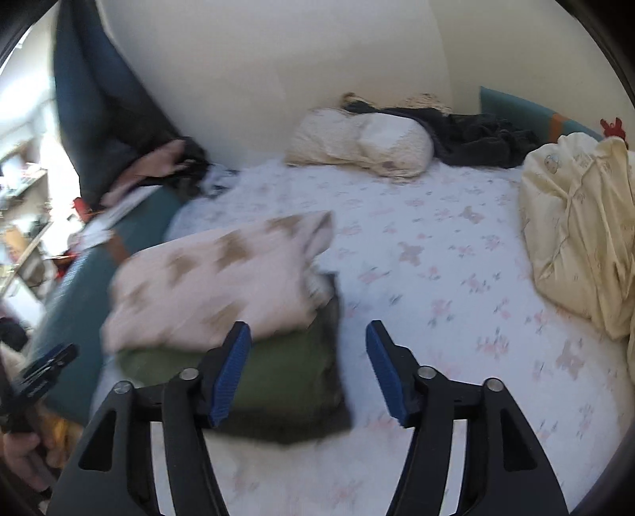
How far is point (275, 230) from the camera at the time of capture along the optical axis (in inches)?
9.53

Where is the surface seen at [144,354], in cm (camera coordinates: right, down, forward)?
(-18.0, 9.9, 20.9)

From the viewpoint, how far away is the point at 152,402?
6.0cm

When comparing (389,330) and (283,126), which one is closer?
(389,330)

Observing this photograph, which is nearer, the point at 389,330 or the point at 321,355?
the point at 321,355

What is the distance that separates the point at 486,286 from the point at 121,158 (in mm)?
1066

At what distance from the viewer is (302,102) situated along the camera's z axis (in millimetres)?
960

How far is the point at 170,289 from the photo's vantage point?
0.222 metres

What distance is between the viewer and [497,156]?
524 millimetres

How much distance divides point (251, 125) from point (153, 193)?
0.570 meters

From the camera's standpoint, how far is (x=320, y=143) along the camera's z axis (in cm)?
81.6

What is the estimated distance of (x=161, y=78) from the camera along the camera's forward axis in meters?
0.732

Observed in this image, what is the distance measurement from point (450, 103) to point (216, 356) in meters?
1.502

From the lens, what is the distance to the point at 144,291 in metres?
0.227

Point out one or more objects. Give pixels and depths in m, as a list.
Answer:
- bed [437, 254]: 0.412 m
- folded pink pants [214, 274]: 0.226 m

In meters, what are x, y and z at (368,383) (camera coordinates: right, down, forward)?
(0.079, 0.158, 0.290)

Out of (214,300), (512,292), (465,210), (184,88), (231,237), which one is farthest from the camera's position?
(184,88)

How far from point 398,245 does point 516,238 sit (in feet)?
0.886
